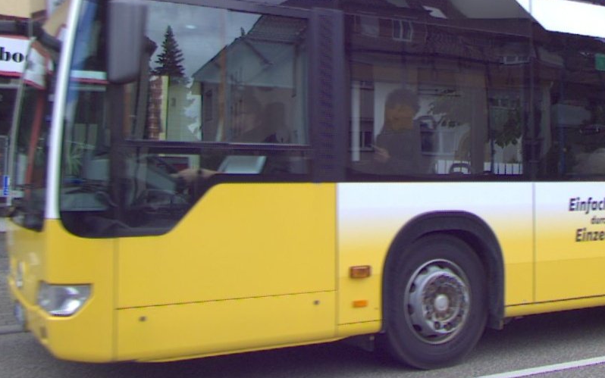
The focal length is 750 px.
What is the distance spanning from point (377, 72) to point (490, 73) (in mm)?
3603

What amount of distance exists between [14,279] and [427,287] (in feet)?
17.3

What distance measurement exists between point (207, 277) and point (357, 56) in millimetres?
1784

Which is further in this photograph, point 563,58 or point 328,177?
point 563,58

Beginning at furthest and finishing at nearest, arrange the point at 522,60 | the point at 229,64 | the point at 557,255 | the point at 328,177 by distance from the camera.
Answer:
the point at 522,60 → the point at 557,255 → the point at 328,177 → the point at 229,64

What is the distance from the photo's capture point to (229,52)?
14.9ft

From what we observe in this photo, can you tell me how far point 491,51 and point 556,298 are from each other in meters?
3.00

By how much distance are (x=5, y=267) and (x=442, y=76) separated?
5.64 metres

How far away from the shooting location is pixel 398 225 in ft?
16.8

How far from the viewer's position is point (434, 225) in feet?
17.4

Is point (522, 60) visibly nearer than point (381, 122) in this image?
No

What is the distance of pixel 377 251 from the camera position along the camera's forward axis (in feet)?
16.6

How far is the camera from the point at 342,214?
16.1ft

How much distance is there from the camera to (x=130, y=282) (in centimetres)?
537

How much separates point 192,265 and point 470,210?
2.12 metres

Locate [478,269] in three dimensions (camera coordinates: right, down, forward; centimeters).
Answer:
(131, 57, 550)

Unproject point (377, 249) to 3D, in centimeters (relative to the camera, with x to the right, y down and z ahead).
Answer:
(51, 39, 508)

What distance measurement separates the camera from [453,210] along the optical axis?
5.34 m

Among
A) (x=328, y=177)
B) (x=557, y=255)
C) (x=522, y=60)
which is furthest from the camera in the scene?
(x=522, y=60)

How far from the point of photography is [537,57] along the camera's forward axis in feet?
26.8

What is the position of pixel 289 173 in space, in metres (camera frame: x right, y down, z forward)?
(-0.09, -0.10, 5.13)

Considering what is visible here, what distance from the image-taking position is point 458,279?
535 centimetres

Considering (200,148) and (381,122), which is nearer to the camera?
(200,148)
